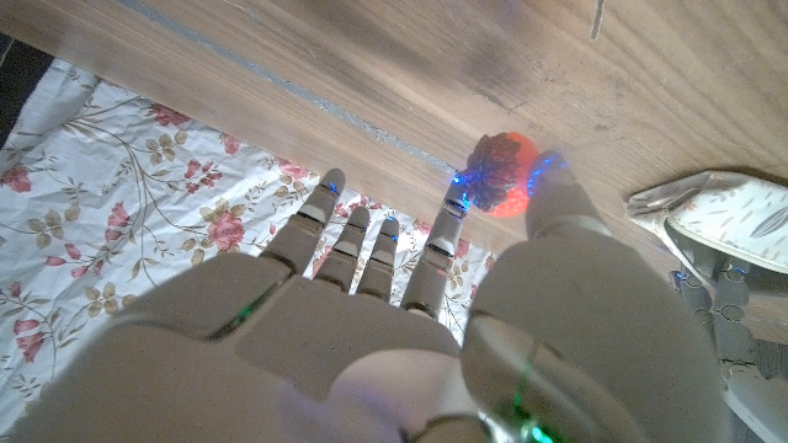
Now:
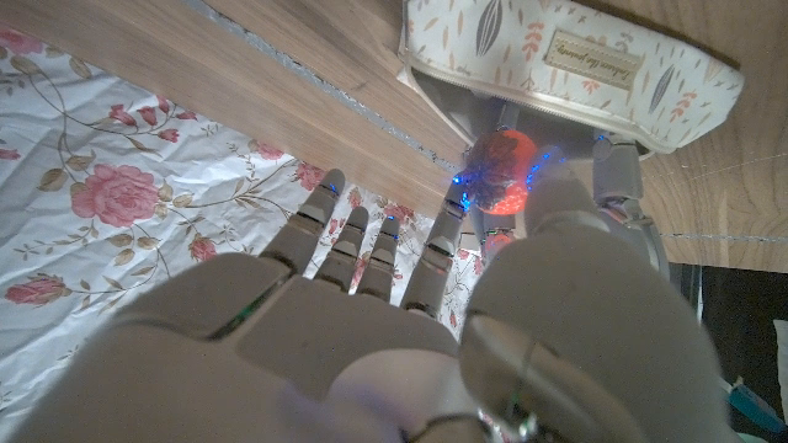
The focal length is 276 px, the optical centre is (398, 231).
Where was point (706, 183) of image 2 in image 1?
out of view
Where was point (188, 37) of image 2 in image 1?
[419, 176]
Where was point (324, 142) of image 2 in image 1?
[483, 227]
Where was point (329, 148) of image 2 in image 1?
[484, 231]
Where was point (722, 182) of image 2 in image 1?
out of view
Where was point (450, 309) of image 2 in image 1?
hidden
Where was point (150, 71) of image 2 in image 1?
[370, 186]
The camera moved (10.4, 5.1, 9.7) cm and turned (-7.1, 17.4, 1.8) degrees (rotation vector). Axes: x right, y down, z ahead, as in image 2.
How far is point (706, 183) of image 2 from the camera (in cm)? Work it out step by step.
Match in image 1: out of view, so can't triangulate
Depth: about 26.5 cm
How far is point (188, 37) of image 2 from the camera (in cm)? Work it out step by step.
Match in image 1: (419, 176)
Lens distortion: small, but non-square pixels can throw off triangulation
Depth: about 24.6 cm
